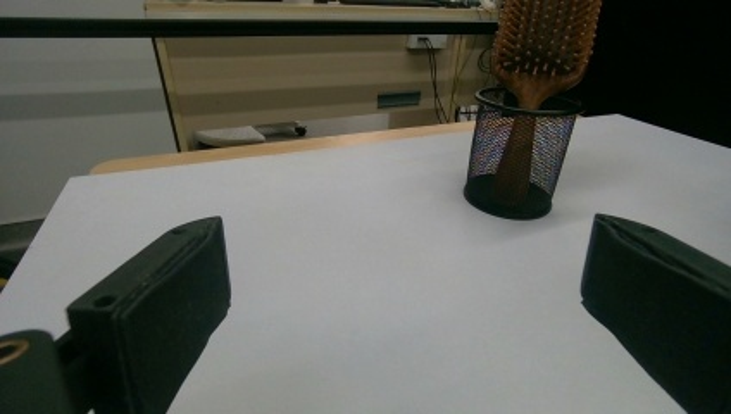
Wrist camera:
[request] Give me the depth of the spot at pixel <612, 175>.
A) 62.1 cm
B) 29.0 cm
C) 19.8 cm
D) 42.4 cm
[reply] D
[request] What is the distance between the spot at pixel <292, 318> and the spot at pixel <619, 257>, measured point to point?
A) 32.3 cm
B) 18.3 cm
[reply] B
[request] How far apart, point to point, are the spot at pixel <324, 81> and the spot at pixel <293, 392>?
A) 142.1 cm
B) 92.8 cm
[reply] A
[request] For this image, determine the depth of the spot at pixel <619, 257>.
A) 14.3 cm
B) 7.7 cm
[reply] B
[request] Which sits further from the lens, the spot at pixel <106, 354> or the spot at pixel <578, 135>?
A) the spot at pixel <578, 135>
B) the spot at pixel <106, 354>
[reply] A
